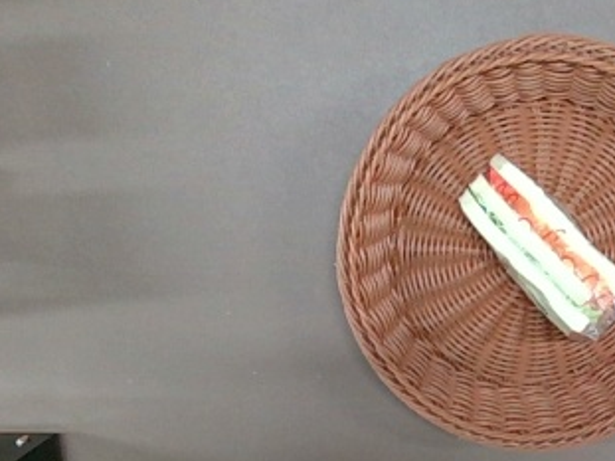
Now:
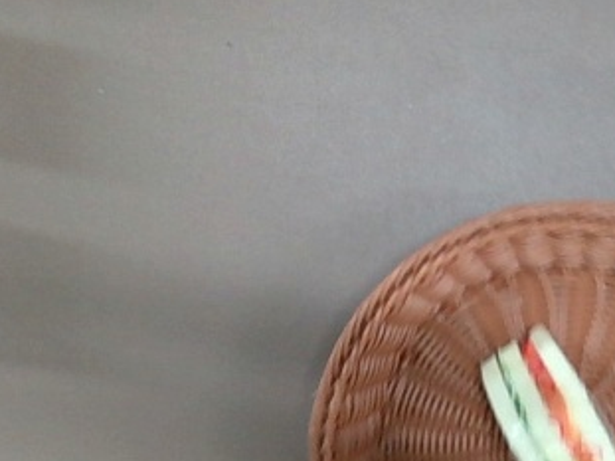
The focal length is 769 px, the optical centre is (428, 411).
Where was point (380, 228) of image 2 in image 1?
[353, 114]
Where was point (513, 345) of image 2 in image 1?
[479, 177]
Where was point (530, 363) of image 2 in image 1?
[495, 183]
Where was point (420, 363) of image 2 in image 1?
[410, 213]
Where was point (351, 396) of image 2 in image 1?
[363, 250]
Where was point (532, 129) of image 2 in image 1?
[452, 1]
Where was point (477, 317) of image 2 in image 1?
[446, 164]
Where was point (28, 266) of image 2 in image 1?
[87, 220]
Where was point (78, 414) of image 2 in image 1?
[154, 331]
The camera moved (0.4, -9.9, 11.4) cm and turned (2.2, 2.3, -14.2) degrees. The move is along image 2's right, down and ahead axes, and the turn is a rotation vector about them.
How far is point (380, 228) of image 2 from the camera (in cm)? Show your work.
In image 1: (353, 114)
Lens distortion: small
Corrected for the turn = (353, 114) rotated by (-2.2, -2.3, 14.2) degrees = (394, 133)
Shift in y = 133 - 228 = -95 px
Pixels from centre = 133 - 411 = -278 px
Depth = (focal length * move down - pixels from centre * move ahead) / shift = (769 * (-9.9) - (-278) * 11.4) / (-95) = (-7613.1 - (-3169.2)) / (-95) = -4443.9 / (-95) = 46.8 cm
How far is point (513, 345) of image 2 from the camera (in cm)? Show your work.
In image 1: (479, 177)
Lens distortion: small
Corrected for the turn = (479, 177) rotated by (-2.2, -2.3, 14.2) degrees = (499, 225)
Shift in y = 225 - 345 = -120 px
Pixels from centre = 225 - 411 = -186 px
Depth = (focal length * move down - pixels from centre * move ahead) / shift = (769 * (-9.9) - (-186) * 11.4) / (-120) = (-7613.1 - (-2120.4)) / (-120) = -5492.7 / (-120) = 45.8 cm
